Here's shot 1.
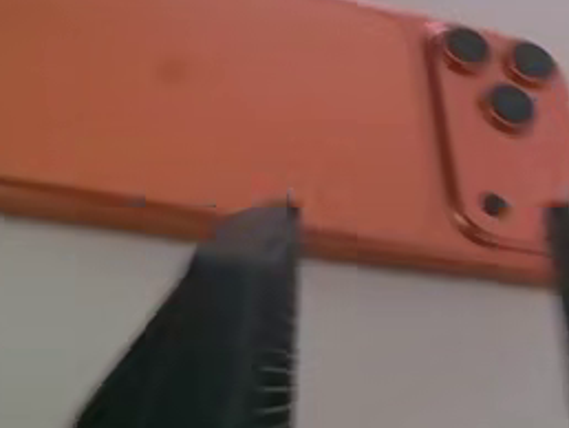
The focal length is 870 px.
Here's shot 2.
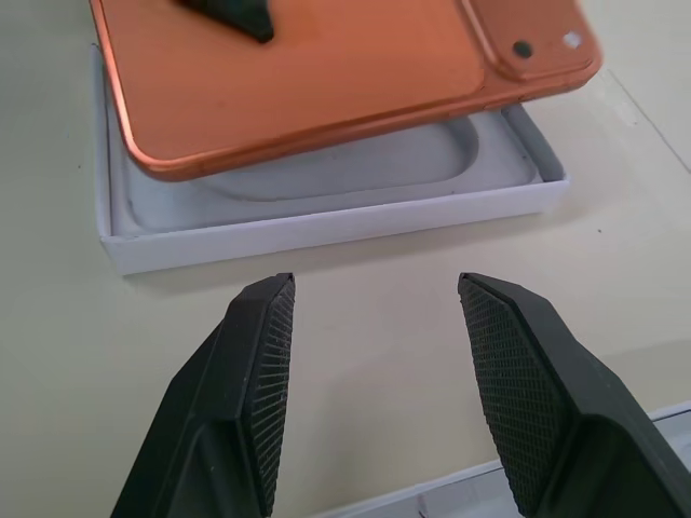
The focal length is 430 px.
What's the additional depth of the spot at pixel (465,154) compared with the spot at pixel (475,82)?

5.1 cm.

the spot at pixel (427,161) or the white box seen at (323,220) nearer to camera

The white box seen at (323,220).

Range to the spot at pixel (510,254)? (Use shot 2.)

17.7 cm.

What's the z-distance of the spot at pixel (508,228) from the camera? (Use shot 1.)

19.9 cm.

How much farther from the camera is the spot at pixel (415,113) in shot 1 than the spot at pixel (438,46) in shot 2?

6.6 cm.

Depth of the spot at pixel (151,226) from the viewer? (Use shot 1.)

17.8 cm.

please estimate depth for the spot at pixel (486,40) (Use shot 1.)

23.2 cm.

